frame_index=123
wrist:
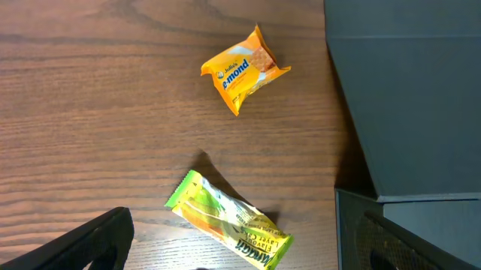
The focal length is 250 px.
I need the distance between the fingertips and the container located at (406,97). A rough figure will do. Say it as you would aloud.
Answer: two hundred fourteen millimetres
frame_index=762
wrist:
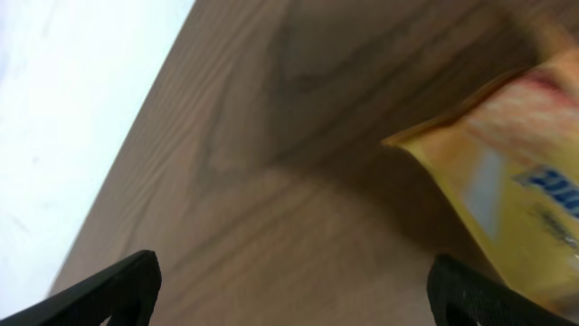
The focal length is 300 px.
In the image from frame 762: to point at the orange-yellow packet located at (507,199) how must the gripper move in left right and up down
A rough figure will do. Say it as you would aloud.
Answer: sixty-four millimetres to the right and twenty-five millimetres up
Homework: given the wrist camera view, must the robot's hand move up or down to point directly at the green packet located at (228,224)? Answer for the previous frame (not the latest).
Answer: down
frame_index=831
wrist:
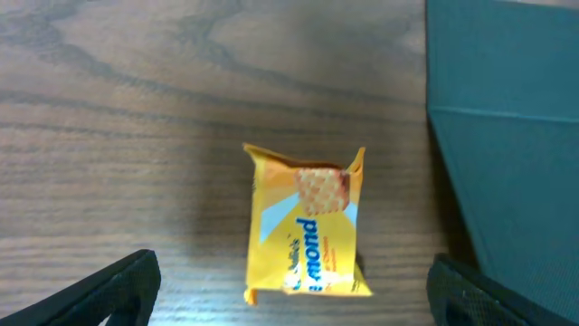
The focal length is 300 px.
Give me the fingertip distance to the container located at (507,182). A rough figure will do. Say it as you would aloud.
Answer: one hundred twenty-seven millimetres
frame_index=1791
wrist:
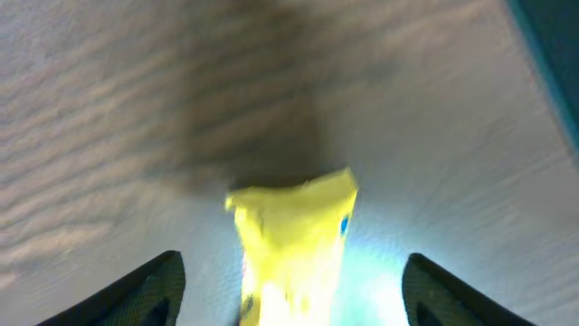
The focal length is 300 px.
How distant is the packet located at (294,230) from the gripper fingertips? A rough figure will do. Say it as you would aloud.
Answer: forty-one millimetres
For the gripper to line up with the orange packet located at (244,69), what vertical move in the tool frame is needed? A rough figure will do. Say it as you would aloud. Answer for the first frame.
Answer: twenty-five millimetres up
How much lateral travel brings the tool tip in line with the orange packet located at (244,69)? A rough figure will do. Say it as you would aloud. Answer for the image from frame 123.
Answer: two millimetres to the right
